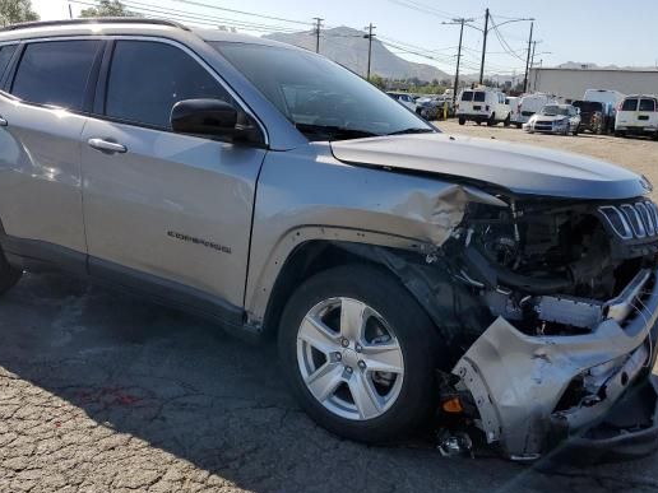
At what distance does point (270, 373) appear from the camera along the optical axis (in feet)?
12.4

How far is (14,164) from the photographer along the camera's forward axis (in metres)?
4.05

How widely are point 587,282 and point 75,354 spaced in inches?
112

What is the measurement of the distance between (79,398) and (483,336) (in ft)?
6.84

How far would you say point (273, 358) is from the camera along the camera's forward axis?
13.1 feet

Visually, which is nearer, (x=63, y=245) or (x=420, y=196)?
(x=420, y=196)

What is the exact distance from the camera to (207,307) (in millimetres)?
3369

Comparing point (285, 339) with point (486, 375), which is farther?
point (285, 339)

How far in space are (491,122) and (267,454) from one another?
42.0 m

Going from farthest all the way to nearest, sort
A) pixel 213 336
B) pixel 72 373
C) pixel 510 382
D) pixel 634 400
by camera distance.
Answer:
pixel 213 336 → pixel 72 373 → pixel 634 400 → pixel 510 382

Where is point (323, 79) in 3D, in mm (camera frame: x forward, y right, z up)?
(3963, -36, 1018)

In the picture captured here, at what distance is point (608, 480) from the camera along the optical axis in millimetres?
2932

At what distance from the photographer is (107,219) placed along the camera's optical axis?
366 cm

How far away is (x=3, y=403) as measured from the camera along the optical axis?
10.6 feet

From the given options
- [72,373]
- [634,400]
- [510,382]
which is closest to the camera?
[510,382]

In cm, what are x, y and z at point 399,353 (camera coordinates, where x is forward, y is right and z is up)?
(283, 31, -46)

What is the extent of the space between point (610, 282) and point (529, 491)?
3.30ft

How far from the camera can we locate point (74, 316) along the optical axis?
4450 mm

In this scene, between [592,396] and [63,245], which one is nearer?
[592,396]

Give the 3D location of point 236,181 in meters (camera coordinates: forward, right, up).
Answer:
(3.16, -0.45, 0.32)

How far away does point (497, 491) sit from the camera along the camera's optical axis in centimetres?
281

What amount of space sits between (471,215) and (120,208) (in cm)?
196

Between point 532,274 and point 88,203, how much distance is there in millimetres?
2463
